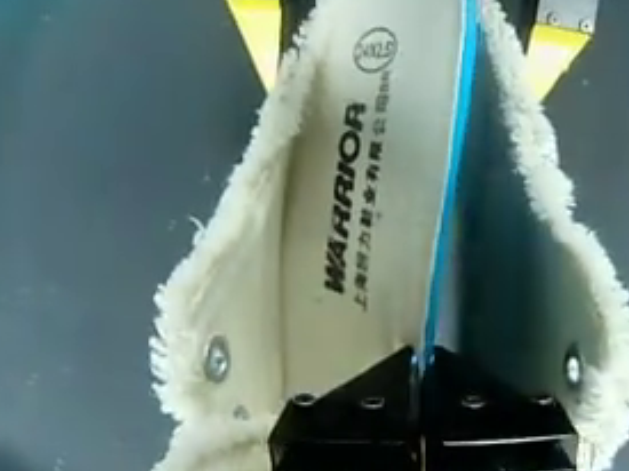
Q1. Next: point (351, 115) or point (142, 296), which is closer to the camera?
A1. Point (351, 115).

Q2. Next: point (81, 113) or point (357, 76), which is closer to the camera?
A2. Point (357, 76).

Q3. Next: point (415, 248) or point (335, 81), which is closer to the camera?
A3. Point (415, 248).

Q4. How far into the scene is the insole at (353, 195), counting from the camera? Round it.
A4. 0.12 m.

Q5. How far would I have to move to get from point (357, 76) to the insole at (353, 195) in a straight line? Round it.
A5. 0.03 m.

